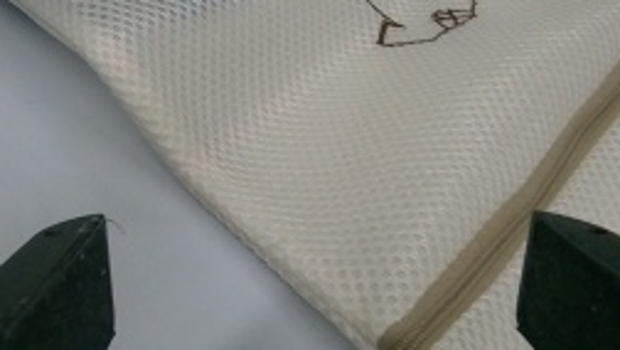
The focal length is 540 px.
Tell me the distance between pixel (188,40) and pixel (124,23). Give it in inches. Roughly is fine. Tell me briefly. Straight-line distance, pixel (188,40) to pixel (124,23): 1 inch.
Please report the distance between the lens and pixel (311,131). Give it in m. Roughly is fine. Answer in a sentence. Along the camera's viewing axis, pixel (311,131) is 0.19 metres out.
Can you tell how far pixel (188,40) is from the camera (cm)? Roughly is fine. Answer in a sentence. The camera is separated from pixel (188,40) by 19 centimetres.
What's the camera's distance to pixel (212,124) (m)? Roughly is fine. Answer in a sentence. The estimated depth of pixel (212,124) from the camera is 0.18 metres.
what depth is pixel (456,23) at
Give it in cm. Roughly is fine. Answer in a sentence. Pixel (456,23) sits 24 centimetres from the camera.
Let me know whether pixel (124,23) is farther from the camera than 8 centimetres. Yep.
